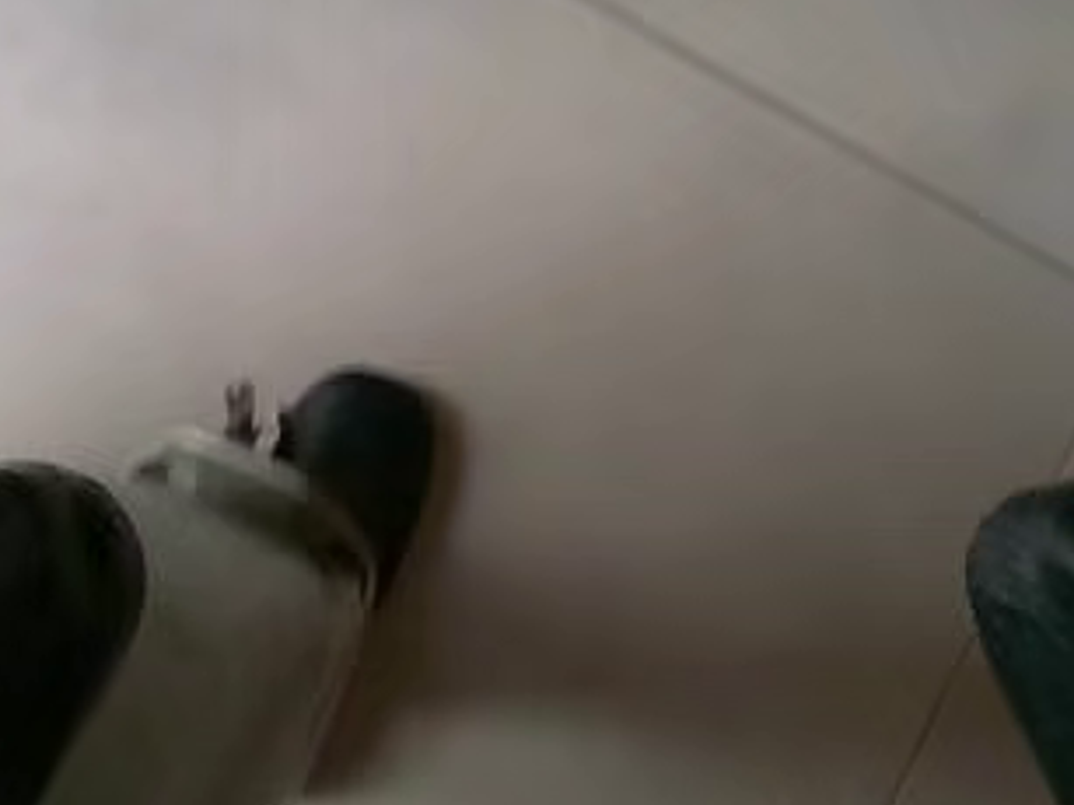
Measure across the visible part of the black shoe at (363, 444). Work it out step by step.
Real span ≈ 7.3 cm
Opposite edges: (320, 381), (416, 519)
Apparent span = √((416 − 320)² + (519 − 381)²) = 168 px
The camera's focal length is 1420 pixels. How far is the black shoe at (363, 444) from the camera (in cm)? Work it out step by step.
Distance = focal length × real span / apparent span = 1420 × 7.3 / 168 = 61.7 cm
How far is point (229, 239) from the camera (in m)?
0.622
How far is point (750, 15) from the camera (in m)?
0.636
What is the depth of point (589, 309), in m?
0.631
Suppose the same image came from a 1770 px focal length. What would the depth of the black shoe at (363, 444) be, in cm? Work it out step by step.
Distance = focal length × real span / apparent span = 1770 × 7.3 / 168 = 76.9 cm
